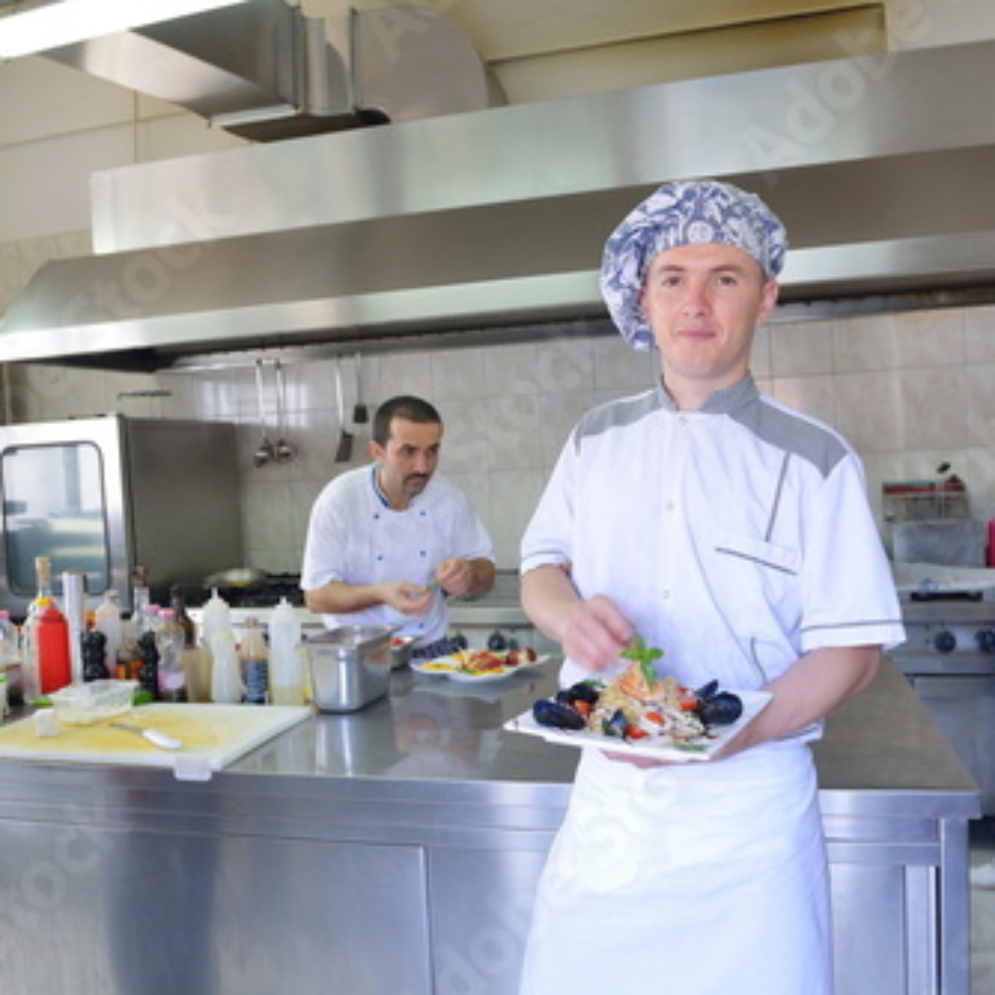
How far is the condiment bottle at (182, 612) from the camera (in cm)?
254.3
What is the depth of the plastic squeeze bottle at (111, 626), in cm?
258.0
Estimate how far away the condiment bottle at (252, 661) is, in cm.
230.8
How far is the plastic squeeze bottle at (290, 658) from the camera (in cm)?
229.7
